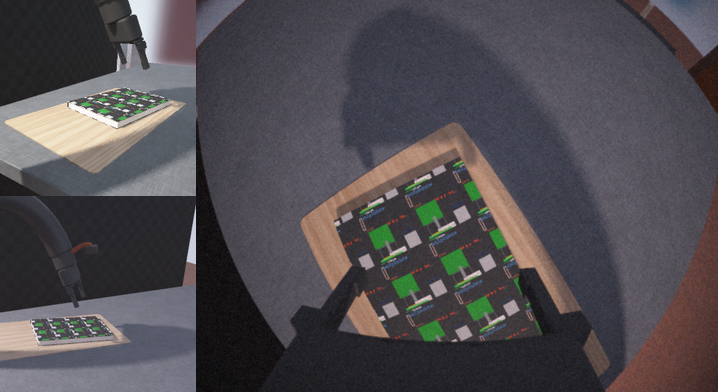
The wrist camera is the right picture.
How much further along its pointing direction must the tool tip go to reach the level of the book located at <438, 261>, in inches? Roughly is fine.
About 3 in
